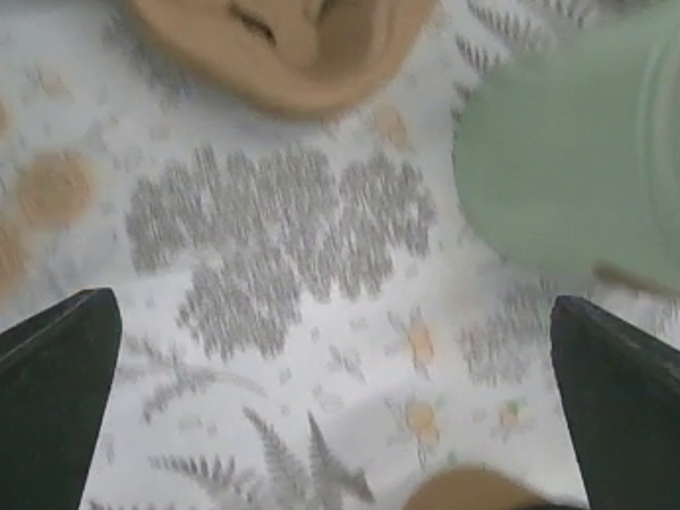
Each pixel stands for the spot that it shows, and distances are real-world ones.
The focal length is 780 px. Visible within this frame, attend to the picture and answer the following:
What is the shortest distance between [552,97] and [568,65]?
0.040 ft

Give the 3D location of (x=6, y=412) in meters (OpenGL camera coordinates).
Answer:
(-0.043, -0.020, -0.100)

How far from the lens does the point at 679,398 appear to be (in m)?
0.094

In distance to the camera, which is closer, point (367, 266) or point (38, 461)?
point (38, 461)

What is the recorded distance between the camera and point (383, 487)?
34.5cm

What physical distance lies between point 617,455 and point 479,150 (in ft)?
0.704

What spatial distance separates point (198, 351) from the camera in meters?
0.323

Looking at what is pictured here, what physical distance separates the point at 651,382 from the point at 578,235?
17.0 cm

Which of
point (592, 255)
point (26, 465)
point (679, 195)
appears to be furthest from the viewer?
point (592, 255)

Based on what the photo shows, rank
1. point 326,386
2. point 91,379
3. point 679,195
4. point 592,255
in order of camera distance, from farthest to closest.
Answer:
point 326,386
point 592,255
point 679,195
point 91,379

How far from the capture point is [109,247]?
1.024 feet

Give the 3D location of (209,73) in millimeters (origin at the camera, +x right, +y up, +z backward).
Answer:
(-44, 61, -259)

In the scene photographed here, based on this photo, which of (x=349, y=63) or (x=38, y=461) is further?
(x=349, y=63)

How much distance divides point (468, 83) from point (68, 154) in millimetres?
174

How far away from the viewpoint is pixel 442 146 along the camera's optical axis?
342mm

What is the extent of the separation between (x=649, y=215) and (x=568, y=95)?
0.055 meters

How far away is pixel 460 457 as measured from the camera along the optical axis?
1.157ft

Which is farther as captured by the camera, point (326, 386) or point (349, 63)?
point (326, 386)

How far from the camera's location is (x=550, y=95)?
0.263 meters

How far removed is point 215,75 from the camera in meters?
0.258

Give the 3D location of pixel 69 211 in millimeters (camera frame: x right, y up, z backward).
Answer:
(-108, 18, -308)

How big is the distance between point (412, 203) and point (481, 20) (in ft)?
0.291

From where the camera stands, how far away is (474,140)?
0.323m
